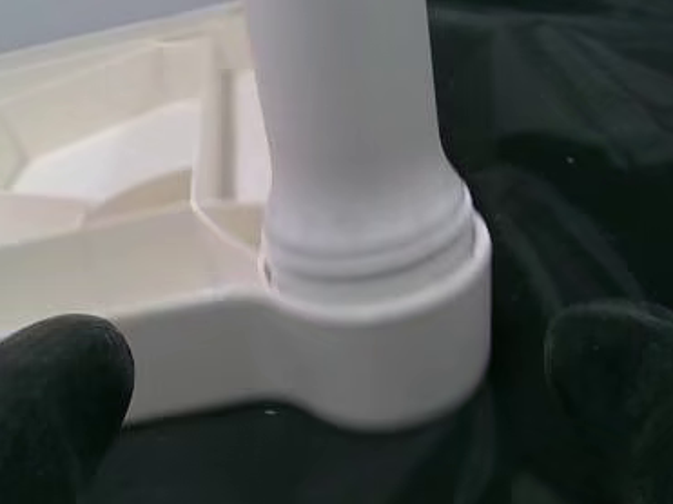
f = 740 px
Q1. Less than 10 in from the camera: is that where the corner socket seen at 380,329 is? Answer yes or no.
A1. Yes

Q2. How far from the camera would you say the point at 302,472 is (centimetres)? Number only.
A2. 16.0

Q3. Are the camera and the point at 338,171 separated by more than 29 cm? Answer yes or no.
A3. No

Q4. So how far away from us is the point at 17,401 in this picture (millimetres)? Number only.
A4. 68

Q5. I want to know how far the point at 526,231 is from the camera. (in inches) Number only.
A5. 9.3

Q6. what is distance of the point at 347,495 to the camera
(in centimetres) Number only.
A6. 15.3

